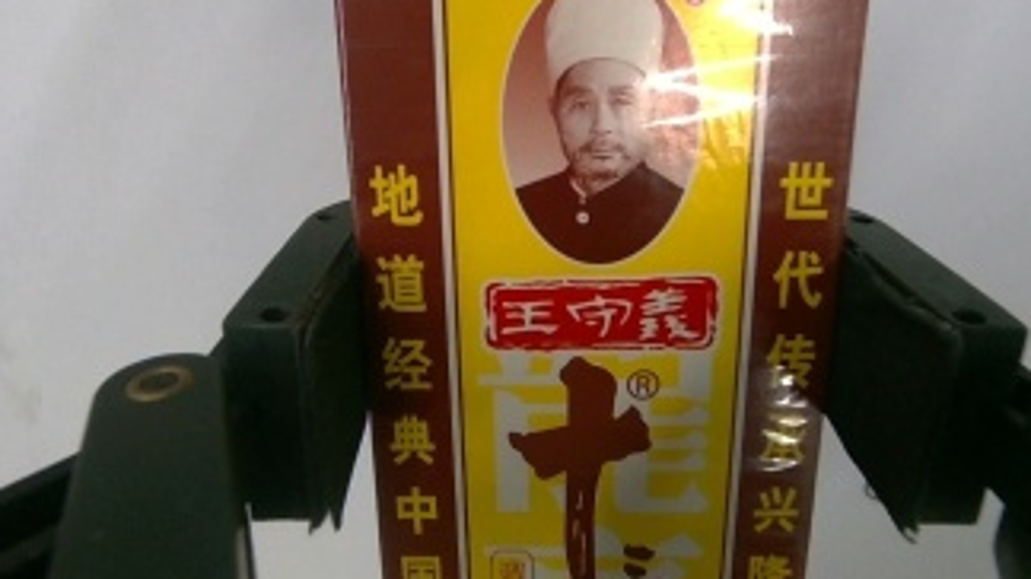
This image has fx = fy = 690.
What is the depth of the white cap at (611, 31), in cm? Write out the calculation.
True span ≈ 1.2 cm
Opposite edges: (549, 36), (660, 28)
Apparent span = √((660 − 549)² + (36 − 28)²) = 111 px
Depth = focal length × true span ÷ apparent span = 690 × 1.2 ÷ 111 = 7.5 cm
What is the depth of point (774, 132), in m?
0.079
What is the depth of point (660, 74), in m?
0.078
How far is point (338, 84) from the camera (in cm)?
20.8
